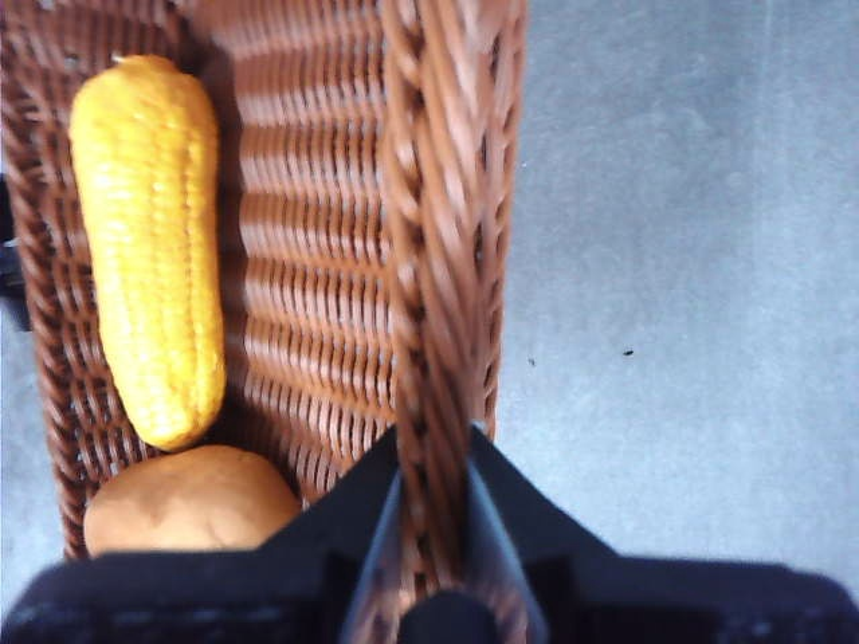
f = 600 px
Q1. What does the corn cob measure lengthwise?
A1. 0.130 m

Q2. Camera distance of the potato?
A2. 0.192 m

